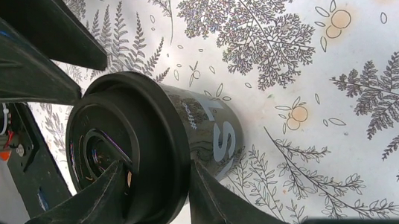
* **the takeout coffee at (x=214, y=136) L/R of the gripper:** right
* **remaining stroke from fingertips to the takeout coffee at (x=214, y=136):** 29 millimeters
